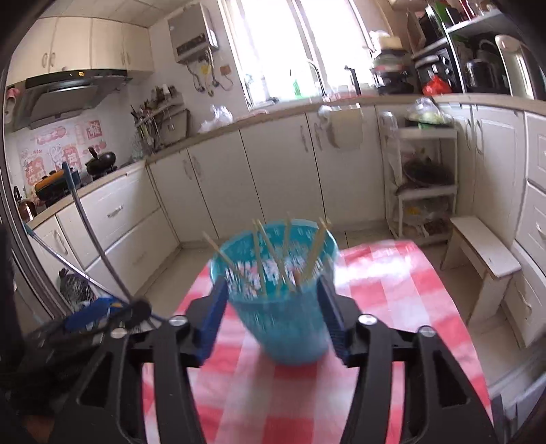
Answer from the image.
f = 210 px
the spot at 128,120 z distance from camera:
1.5 m
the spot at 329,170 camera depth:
1.1 m
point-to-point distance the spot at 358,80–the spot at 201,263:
1.8 m
